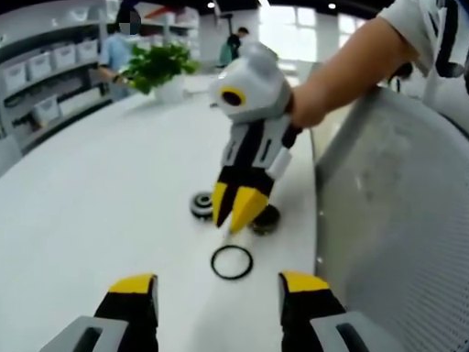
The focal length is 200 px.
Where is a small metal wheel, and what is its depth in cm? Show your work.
Position in the image: (201, 204)
Endpoints: (201, 192), (201, 219)
Apparent size = 219 - 192 = 27 px
Actual size: about 3.7 cm
Depth = focal length * actual size / apparent size = 200 * 3.7 / 27 = 27.4 cm
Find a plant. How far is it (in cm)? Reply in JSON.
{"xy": [153, 67], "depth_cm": 69.8}
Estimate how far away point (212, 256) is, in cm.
20.7
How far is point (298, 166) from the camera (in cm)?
33.7
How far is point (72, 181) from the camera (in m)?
0.369
